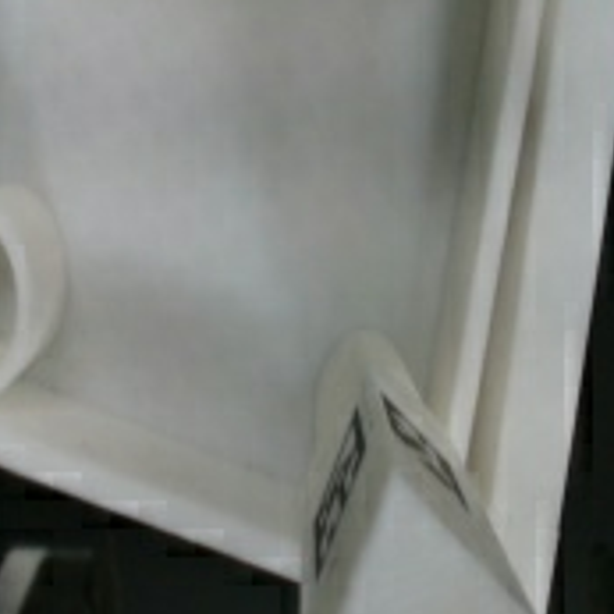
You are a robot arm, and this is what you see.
Prompt: I need to know if point [466, 434] is closer than 0.2 meters to the camera. Format: JSON
Response: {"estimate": true}

Prompt: Which is nearer in depth, point [211, 534] or point [243, 608]? Format: JSON
Response: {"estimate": "point [211, 534]"}

Prompt: Estimate how far from the lens point [463, 534] is. In m, please. Format: JSON
Response: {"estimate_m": 0.099}

Prompt: Distance between point [253, 118] and point [1, 296] please
In m, please. Format: JSON
Response: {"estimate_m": 0.082}

Prompt: How far off is point [253, 118] from whoever took this picture? In m, please. Format: JSON
Response: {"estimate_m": 0.175}

Prompt: If I'm looking through this camera, how far away is point [1, 296]? In m, please. Format: JSON
Response: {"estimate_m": 0.172}

